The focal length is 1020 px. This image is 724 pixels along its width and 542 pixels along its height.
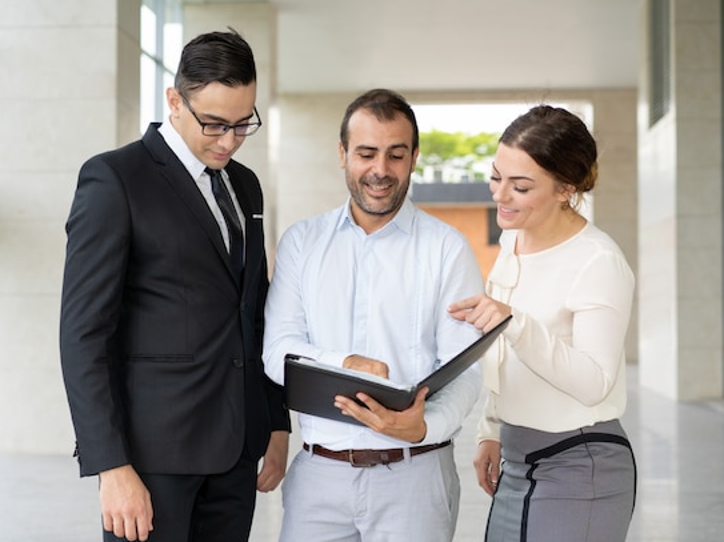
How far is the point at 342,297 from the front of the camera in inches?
107

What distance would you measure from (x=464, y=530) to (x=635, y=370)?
14.5 meters

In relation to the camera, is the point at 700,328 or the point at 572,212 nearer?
the point at 572,212

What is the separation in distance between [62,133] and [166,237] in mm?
7522

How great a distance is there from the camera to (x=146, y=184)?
105 inches

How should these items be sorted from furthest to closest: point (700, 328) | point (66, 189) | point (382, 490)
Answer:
point (700, 328) → point (66, 189) → point (382, 490)

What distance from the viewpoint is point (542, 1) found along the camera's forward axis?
16271 mm

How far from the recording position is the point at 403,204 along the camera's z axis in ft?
9.05

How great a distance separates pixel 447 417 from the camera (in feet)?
8.41

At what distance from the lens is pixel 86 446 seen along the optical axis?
2.50 metres

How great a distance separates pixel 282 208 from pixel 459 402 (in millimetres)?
21953

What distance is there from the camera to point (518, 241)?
284 cm

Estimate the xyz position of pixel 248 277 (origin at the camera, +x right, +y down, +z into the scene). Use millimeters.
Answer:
(-310, 18, 2793)

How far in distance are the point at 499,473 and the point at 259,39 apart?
1349 cm

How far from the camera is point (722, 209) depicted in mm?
13383

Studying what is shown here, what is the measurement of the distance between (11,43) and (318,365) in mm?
8346

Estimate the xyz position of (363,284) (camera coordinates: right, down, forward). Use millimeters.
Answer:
(3, 36, 2721)

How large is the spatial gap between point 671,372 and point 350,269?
39.5 ft

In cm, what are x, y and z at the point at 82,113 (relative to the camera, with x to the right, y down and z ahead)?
(-266, -149, 967)

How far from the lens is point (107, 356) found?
99.8 inches

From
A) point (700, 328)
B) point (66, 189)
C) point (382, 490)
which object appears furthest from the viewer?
point (700, 328)

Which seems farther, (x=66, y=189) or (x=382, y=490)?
(x=66, y=189)

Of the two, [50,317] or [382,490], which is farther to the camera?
[50,317]
